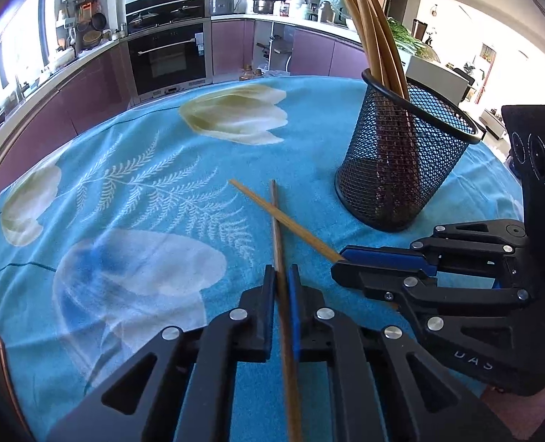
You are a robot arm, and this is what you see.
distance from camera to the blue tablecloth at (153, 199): 154 mm
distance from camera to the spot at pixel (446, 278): 128 mm
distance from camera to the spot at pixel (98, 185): 154 mm
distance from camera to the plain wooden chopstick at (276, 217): 148 mm
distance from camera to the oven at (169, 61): 1530 mm
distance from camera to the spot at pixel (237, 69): 1915 mm
